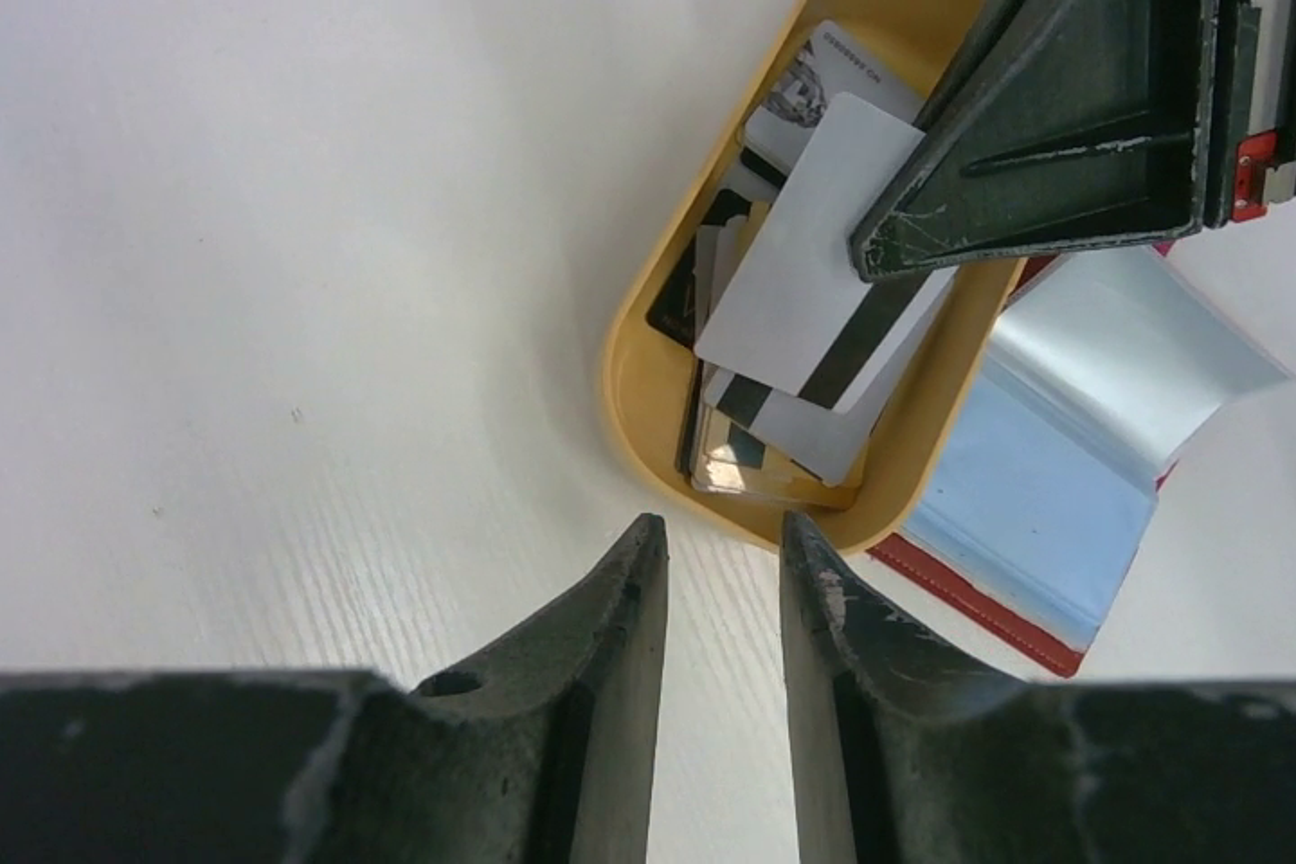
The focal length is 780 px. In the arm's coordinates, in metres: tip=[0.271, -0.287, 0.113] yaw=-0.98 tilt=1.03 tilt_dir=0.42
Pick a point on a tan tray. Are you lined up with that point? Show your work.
Tan tray: pixel (908, 49)
Going straight down, the gripper lands at: (637, 531)
Error right in the picture ~ 0.091 m
Error up in the picture ~ 0.168 m
Picture right, in the arm's axes = (cos(yaw), sin(yaw)) = (cos(-0.98), sin(-0.98)) = (0.557, -0.830)
Picture up, in the arm's axes = (-sin(yaw), cos(yaw)) = (0.830, 0.557)
Move = error right * picture right + error up * picture up = 0.091 * (0.557, -0.830) + 0.168 * (0.830, 0.557) = (0.190, 0.018) m
Target = tip + move = (0.271, -0.287) + (0.190, 0.018) = (0.461, -0.269) m
Length of the move = sqrt(0.190**2 + 0.018**2) = 0.191 m
Lined up (within 0.02 m)? 0.191 >= 0.02, so no
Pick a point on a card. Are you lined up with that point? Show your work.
Card: pixel (807, 328)
Going straight down, the gripper lands at: (637, 531)
Error right in the picture ~ 0.041 m
Error up in the picture ~ 0.057 m
Picture right, in the arm's axes = (cos(yaw), sin(yaw)) = (cos(-0.98), sin(-0.98)) = (0.557, -0.830)
Picture up, in the arm's axes = (-sin(yaw), cos(yaw)) = (0.830, 0.557)
Move = error right * picture right + error up * picture up = 0.041 * (0.557, -0.830) + 0.057 * (0.830, 0.557) = (0.070, -0.002) m
Target = tip + move = (0.271, -0.287) + (0.070, -0.002) = (0.341, -0.289) m
Length of the move = sqrt(0.070**2 + (-0.002)**2) = 0.070 m
Lined up (within 0.02 m)? 0.070 >= 0.02, so no
